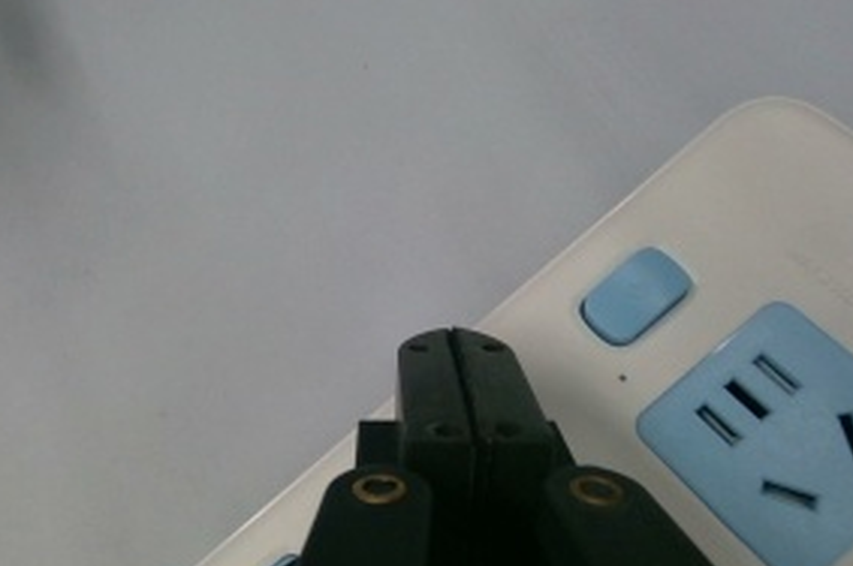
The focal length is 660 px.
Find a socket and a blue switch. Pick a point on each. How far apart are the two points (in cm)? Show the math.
Socket: at (785, 432), depth ≈ 10.4 cm
Blue switch: at (646, 284), depth ≈ 11.5 cm
Gap in the image plane ≈ 3.0 cm
Depth gap = 11.5 - 10.4 = 1.1 cm
Distance = √(gap in the image plane² + depth gap²) = √(3.0² + 1.1²) = 3.2 cm
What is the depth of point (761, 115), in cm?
12.1
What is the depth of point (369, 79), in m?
0.182
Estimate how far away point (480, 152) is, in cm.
16.6
